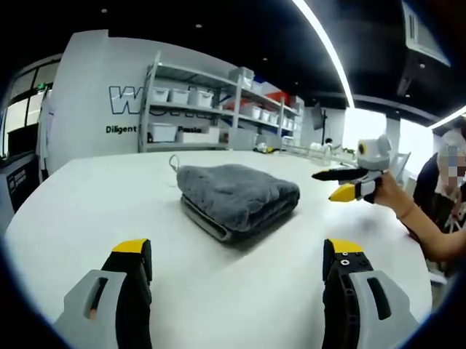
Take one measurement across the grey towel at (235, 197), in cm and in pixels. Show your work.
True size ≈ 19.0 cm
Edge pixels: (177, 178), (284, 213)
Apparent size = sqrt((284 - 177)^2 + (213 - 178)^2) = 113 px
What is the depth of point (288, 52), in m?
2.568
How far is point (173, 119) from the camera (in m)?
2.438
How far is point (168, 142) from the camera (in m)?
2.102
